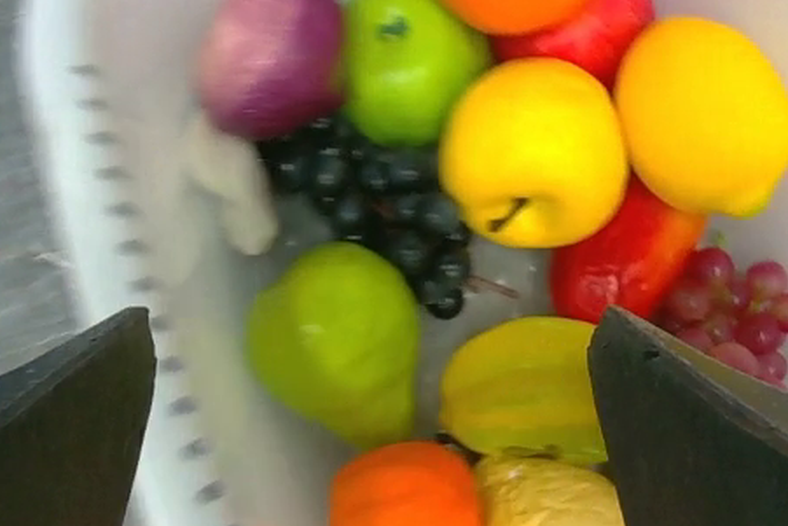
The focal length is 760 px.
Q: Suppose the green apple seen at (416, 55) leans over sideways onto the purple onion. Which side of the green apple should be propped, left or right, camera's view?
[1] left
[2] right
A: 1
Q: Moving a pointer rightward across the image, is the green apple reached after the purple onion?
[1] yes
[2] no
A: 1
